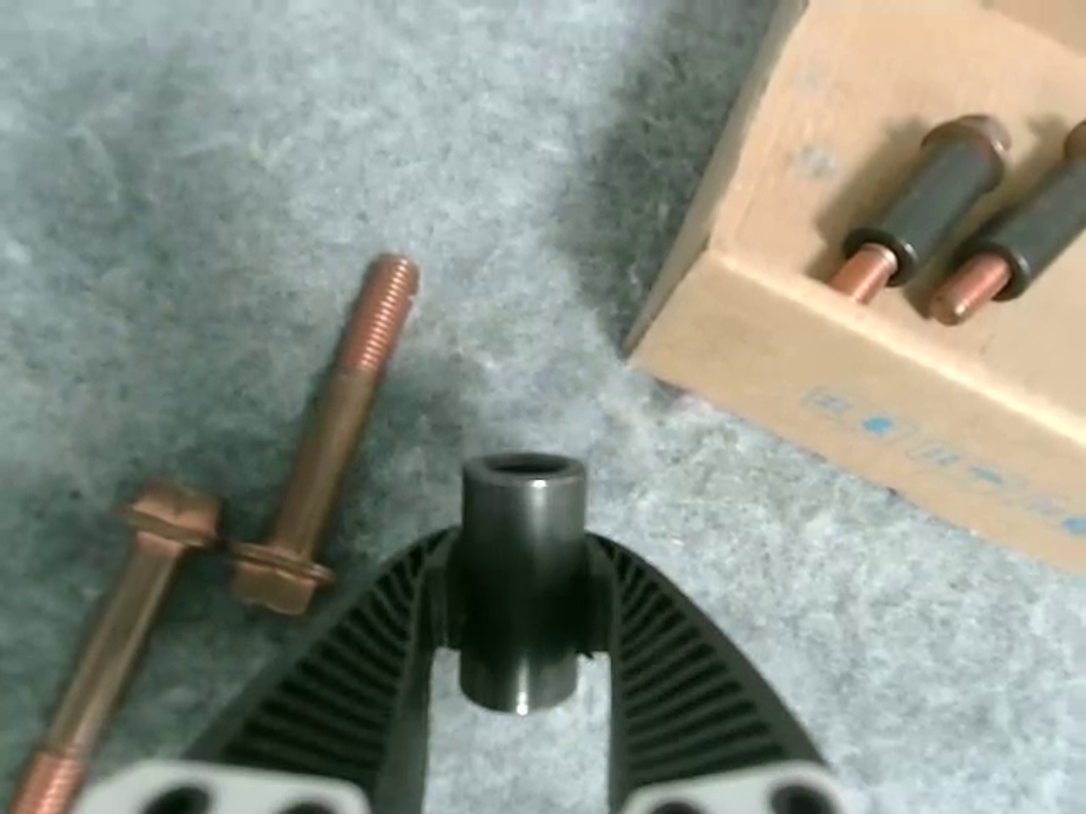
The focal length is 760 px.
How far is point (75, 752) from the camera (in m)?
0.125
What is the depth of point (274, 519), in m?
0.139
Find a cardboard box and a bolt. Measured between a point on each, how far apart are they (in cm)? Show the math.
Cardboard box: pixel (962, 416), depth ≈ 12.8 cm
Bolt: pixel (277, 575), depth ≈ 13.3 cm
Difference across the image ≈ 11.9 cm
Depth difference = 13.3 − 12.8 = 0.5 cm
Total distance = √(difference across the image² + depth difference²) = √(11.9² + 0.5²) = 11.9 cm
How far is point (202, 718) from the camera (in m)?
0.134
